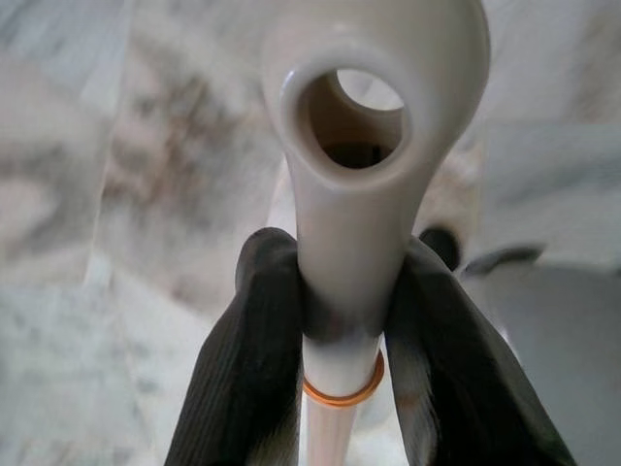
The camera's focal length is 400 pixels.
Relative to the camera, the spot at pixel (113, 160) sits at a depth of 0.71m.
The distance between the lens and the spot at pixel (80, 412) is 0.78m.
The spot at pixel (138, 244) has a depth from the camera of 0.71m.
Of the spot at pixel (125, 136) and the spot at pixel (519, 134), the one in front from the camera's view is the spot at pixel (519, 134).
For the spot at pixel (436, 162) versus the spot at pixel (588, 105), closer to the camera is the spot at pixel (436, 162).
